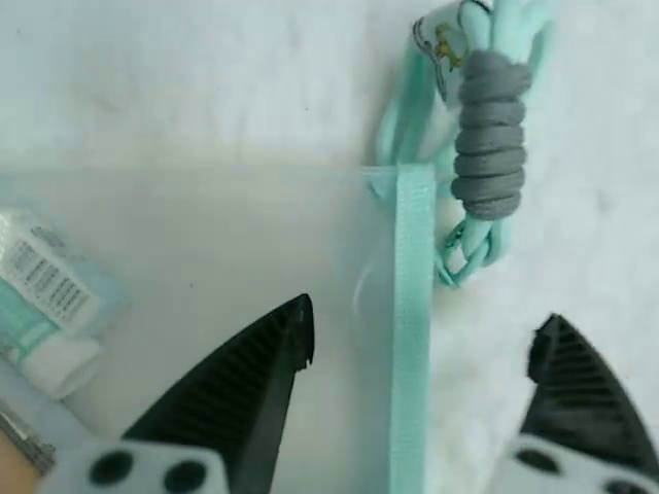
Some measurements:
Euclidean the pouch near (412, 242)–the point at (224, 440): 7.3 centimetres
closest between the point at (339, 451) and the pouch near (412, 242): The pouch near (412, 242)
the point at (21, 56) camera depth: 17.5 centimetres
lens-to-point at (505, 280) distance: 15.5 centimetres
